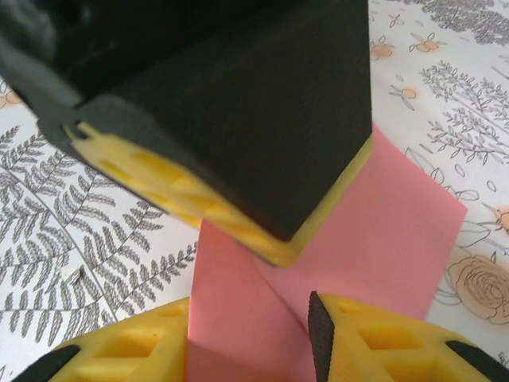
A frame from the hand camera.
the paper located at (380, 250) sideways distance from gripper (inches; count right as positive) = +2.0
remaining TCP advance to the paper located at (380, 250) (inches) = 1.4
